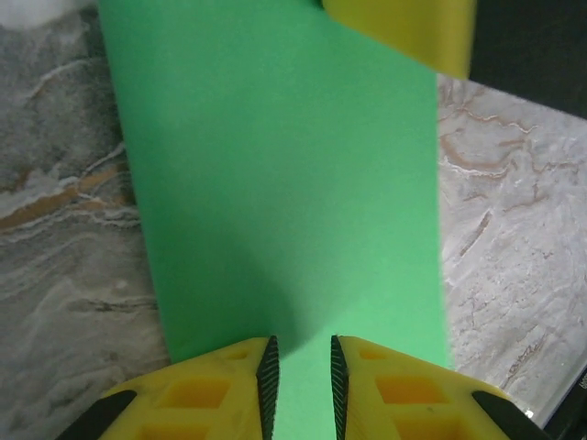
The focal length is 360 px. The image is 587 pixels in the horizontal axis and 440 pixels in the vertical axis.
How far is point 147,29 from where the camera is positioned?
60 millimetres

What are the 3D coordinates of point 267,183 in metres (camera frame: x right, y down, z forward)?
(-0.007, -0.008, 0.081)

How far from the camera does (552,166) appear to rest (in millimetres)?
178

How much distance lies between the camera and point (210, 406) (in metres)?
0.068

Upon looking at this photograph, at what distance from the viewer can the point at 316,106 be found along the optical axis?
84 mm

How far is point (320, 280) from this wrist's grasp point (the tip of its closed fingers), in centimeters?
2.0

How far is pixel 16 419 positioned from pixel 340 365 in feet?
0.195

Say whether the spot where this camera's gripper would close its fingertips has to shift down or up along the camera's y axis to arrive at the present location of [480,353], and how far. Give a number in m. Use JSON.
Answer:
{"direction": "down", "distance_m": 0.031}

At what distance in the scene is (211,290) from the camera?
0.078m

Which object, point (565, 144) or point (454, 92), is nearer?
point (454, 92)

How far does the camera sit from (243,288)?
0.274 ft

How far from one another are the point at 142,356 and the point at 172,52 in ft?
0.194

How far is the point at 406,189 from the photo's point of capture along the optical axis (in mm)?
111

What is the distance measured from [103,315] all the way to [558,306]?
10.73 inches

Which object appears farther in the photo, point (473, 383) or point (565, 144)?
point (565, 144)

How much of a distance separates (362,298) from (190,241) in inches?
2.34

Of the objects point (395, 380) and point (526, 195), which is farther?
point (526, 195)

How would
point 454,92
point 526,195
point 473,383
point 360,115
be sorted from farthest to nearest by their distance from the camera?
point 526,195 > point 454,92 > point 360,115 > point 473,383

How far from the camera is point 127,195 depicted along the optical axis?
0.065 meters

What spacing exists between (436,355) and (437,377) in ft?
0.297

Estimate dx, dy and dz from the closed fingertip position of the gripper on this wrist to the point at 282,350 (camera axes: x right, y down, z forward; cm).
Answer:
(-0.6, 0.0, 0.3)

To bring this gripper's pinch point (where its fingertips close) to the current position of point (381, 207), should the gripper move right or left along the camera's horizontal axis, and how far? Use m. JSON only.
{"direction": "right", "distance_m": 0.023}

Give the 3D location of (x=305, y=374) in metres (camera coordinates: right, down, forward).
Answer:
(0.002, 0.044, 0.103)

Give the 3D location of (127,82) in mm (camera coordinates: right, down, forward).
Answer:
(-29, -23, 60)

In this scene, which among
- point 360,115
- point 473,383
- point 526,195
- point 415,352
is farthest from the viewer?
point 526,195

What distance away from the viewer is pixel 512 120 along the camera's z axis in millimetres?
143

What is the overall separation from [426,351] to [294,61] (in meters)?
0.120
